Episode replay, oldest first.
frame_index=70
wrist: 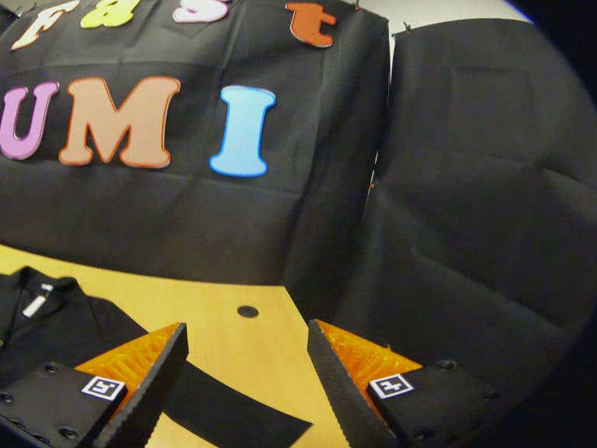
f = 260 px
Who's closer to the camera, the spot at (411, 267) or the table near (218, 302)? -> the table near (218, 302)
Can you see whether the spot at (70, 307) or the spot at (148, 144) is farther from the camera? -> the spot at (148, 144)
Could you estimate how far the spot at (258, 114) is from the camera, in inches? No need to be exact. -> 27 in
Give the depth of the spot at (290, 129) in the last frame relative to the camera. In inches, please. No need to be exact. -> 29 in
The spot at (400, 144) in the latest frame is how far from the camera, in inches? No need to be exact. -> 35 in
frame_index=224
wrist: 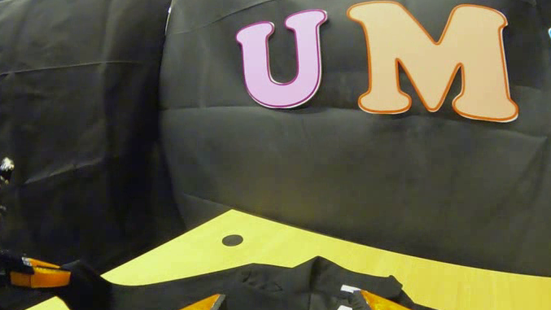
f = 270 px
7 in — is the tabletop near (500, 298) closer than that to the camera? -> no
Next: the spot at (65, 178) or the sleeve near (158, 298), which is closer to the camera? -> the sleeve near (158, 298)
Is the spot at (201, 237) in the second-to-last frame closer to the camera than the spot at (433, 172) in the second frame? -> no
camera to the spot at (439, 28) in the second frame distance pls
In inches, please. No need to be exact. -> 18 in
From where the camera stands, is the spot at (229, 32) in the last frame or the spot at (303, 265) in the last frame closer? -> the spot at (303, 265) in the last frame
